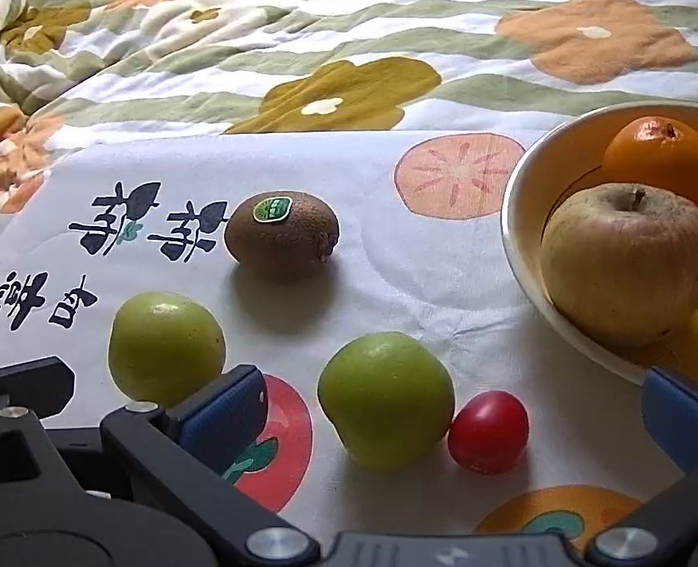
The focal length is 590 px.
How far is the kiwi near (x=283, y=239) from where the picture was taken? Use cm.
Seen from the camera, the kiwi near (x=283, y=239) lies at a depth of 29.5 centimetres.

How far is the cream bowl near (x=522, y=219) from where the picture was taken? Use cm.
Seen from the camera, the cream bowl near (x=522, y=219) lies at a depth of 27.6 centimetres.

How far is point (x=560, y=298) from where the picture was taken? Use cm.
Seen from the camera, point (x=560, y=298) lies at a depth of 22.4 centimetres.

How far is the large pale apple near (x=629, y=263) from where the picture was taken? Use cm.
Seen from the camera, the large pale apple near (x=629, y=263) lies at a depth of 19.9 centimetres.

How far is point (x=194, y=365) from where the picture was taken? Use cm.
Seen from the camera, point (x=194, y=365) lies at a depth of 25.5 centimetres.

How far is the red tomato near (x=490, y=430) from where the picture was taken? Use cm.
Seen from the camera, the red tomato near (x=490, y=430) lies at a depth of 21.5 centimetres.

